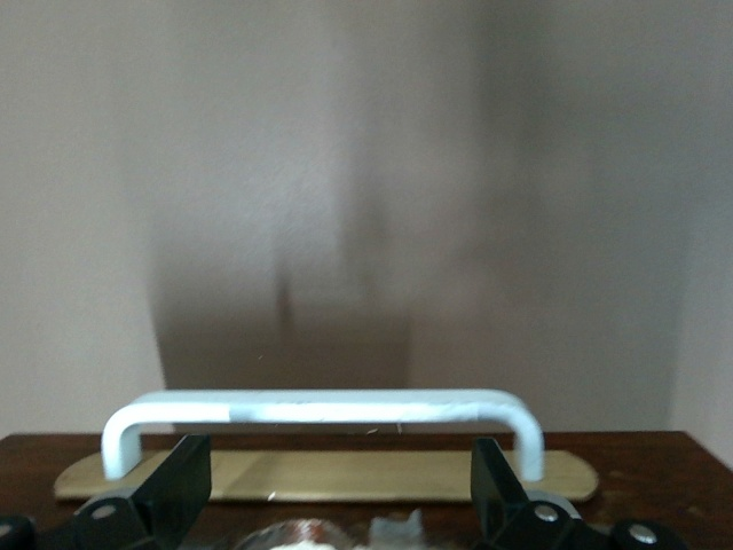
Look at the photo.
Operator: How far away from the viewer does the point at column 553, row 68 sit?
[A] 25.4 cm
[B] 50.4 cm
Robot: [A]
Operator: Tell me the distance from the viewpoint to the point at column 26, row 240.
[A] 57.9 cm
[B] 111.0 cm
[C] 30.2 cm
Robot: [C]
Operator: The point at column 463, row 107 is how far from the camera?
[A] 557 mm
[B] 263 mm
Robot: [B]
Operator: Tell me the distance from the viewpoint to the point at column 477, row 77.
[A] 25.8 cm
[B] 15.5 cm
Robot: [A]
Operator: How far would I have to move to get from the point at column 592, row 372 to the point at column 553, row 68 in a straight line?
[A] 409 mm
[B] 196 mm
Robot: [B]
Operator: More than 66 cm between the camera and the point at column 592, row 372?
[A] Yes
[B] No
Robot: [B]
